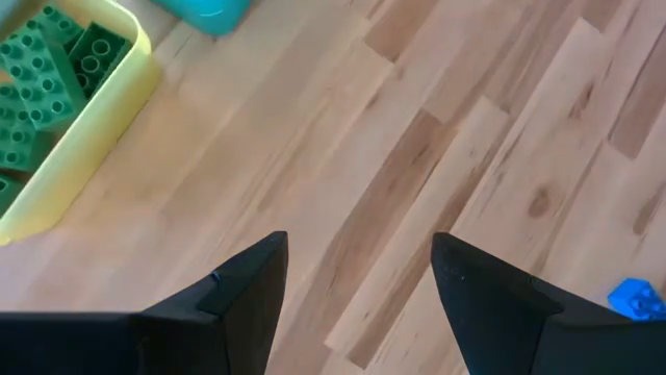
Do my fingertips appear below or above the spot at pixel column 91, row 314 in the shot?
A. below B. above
B
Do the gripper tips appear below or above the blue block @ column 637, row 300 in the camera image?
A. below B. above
B
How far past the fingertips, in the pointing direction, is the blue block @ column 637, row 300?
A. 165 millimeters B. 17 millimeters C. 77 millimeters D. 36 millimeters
A
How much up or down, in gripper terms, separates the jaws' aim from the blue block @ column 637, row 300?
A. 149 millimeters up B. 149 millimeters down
B
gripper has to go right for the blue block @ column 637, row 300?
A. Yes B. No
A
